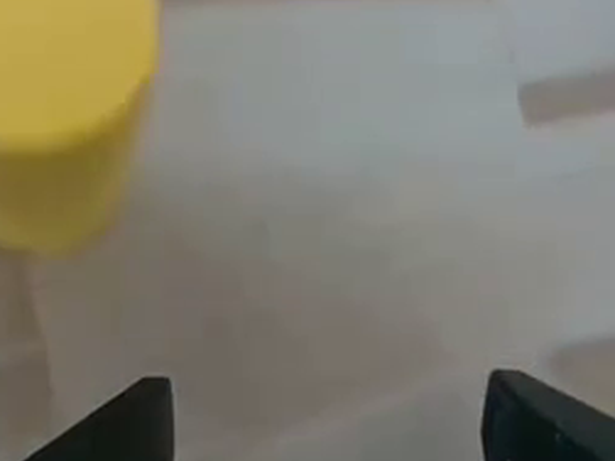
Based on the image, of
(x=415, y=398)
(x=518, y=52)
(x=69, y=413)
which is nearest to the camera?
(x=69, y=413)

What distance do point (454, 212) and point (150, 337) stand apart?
66mm

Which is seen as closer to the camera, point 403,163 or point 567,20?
point 403,163

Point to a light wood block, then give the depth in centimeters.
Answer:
(268, 440), 14.1 centimeters

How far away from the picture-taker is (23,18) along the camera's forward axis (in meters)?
0.082

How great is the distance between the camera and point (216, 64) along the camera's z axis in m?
0.153

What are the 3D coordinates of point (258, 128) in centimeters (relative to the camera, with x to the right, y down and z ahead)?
(-1.0, -1.9, 15.3)

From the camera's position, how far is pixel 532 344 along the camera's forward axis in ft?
0.532

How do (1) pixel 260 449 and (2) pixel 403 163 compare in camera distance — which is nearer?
(1) pixel 260 449

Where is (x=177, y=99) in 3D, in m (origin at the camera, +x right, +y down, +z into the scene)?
(-0.025, -0.024, 0.149)

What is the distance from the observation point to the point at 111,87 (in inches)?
3.28

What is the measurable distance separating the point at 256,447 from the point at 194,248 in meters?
0.037

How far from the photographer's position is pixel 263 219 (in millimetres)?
150

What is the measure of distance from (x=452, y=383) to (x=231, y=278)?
48 mm

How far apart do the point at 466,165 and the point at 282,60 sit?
43mm

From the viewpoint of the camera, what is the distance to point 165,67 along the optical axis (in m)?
0.149

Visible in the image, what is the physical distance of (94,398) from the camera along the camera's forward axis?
5.22 inches

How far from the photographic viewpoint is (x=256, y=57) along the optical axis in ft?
0.512
